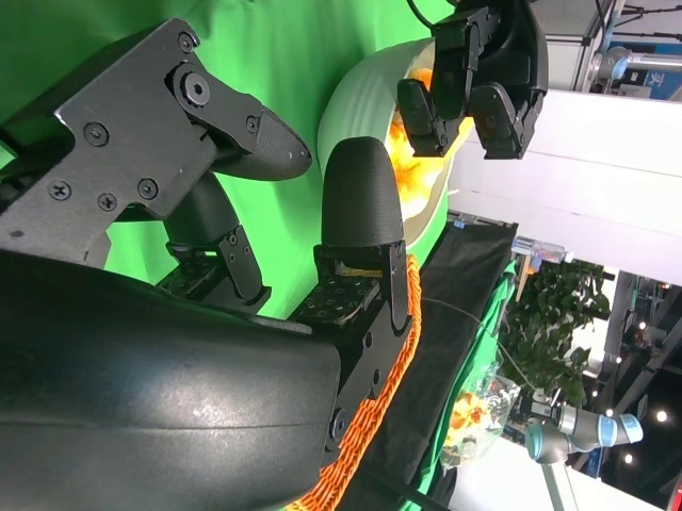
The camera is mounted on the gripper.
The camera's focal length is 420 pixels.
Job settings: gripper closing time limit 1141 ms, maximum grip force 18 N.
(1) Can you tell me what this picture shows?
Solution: Black robotic hands or grippers reach over a bright green cloth near a pale container of yellow-orange items, with a plant and robot arms in an indoor space behind.
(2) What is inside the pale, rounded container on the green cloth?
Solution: Bright yellow and orange items are inside the pale container.
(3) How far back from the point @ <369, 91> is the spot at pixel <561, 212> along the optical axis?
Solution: 242 cm
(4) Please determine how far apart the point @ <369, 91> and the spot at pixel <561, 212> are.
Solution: 281 cm
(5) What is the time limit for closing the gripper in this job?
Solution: 1141 ms
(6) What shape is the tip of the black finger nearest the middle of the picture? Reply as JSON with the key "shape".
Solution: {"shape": "rounded"}
